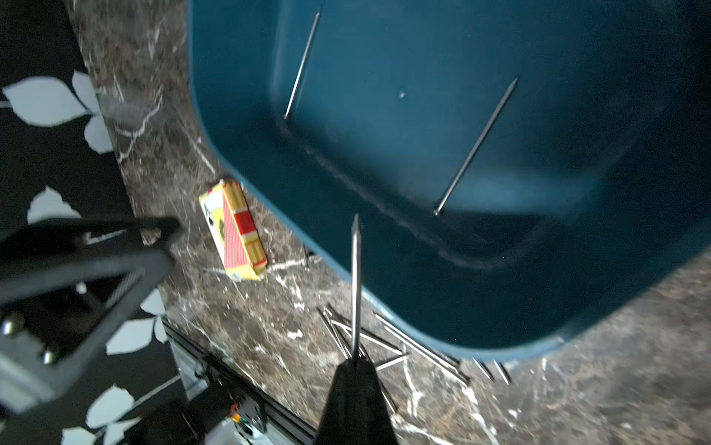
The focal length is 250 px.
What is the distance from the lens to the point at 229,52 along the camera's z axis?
0.595 feet

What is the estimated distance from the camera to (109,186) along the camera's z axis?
53.0 cm

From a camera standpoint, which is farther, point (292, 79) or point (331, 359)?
point (331, 359)

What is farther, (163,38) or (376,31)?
(163,38)

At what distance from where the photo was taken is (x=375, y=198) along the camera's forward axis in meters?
0.185

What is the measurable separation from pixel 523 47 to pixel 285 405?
1.461 feet

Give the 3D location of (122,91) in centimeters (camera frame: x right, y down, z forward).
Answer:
(-36.8, -20.4, 39.8)

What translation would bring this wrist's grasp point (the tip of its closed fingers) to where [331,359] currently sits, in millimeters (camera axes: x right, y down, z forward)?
(-23, 83, 179)

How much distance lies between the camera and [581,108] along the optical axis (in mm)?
113

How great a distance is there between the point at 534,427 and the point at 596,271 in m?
0.140

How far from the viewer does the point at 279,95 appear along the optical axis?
0.213m

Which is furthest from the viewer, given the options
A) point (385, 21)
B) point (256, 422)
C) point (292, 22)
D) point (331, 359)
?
point (256, 422)

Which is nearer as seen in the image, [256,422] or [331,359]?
[331,359]

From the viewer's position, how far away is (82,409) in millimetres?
541

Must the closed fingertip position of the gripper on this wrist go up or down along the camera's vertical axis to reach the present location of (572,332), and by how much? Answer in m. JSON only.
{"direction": "up", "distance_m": 0.019}

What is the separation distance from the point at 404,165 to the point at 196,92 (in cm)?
15.3

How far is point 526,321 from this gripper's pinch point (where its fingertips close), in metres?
0.072

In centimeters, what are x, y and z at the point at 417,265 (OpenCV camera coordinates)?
(4.0, 2.1, 15.2)

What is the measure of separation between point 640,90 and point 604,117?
0.51 inches

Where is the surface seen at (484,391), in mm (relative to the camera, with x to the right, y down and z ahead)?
(96, 111, 181)

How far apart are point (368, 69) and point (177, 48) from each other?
0.258 metres

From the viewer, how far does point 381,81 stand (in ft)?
0.524

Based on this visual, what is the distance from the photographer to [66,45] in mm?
470

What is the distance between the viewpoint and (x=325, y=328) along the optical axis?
26.6cm

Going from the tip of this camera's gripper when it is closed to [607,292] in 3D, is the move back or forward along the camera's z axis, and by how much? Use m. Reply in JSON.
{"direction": "back", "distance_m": 0.019}

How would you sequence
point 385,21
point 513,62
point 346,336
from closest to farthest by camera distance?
point 513,62
point 385,21
point 346,336

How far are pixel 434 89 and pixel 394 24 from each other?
0.044 m
